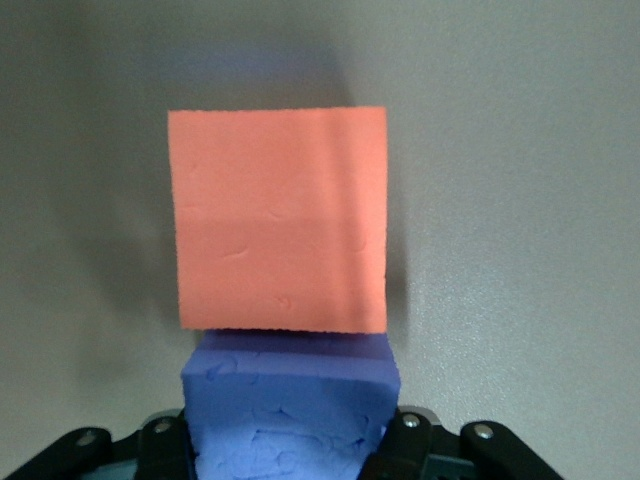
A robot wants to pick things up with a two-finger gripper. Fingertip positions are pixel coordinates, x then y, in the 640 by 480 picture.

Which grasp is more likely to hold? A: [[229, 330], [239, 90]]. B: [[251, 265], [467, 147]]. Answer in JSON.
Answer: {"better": "A", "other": "finger_hits_object"}

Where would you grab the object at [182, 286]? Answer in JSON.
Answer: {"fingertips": [[173, 264], [420, 266]]}

